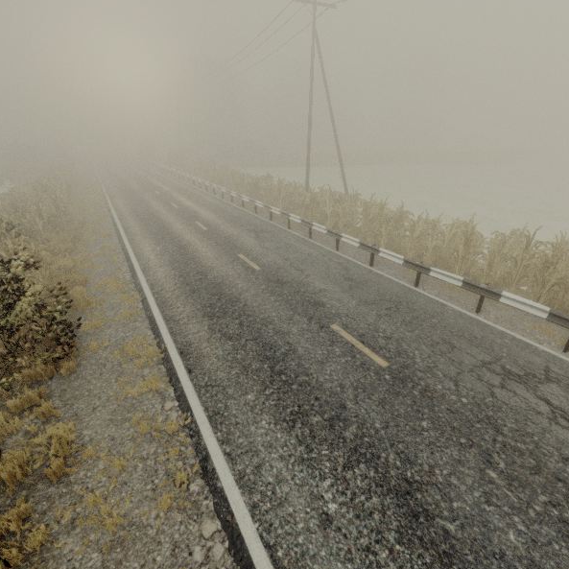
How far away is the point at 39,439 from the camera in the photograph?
15.4ft

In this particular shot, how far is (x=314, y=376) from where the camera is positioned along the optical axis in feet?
20.0

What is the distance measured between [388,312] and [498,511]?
4.84 m

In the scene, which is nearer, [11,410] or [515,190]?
[11,410]

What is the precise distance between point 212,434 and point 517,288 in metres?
10.1

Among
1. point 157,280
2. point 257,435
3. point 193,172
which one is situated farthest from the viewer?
point 193,172

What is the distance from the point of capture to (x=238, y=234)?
1458 cm

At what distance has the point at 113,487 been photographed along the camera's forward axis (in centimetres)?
449

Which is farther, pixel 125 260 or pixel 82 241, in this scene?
pixel 82 241

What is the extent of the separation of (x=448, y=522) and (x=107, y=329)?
8.14 m

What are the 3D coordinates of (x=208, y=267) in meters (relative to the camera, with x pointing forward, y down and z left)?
(11.10, -0.62, 2.74)

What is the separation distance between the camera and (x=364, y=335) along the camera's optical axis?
7.27 meters

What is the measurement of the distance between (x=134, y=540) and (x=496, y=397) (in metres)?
6.08

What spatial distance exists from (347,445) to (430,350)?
125 inches

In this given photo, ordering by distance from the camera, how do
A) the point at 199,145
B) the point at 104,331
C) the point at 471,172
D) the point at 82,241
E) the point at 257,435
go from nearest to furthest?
the point at 257,435
the point at 104,331
the point at 82,241
the point at 471,172
the point at 199,145

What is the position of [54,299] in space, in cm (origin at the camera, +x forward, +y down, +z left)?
(893, 44, 667)

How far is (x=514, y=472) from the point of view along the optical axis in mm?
4317

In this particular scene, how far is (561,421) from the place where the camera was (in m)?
5.08

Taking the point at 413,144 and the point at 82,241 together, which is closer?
the point at 82,241
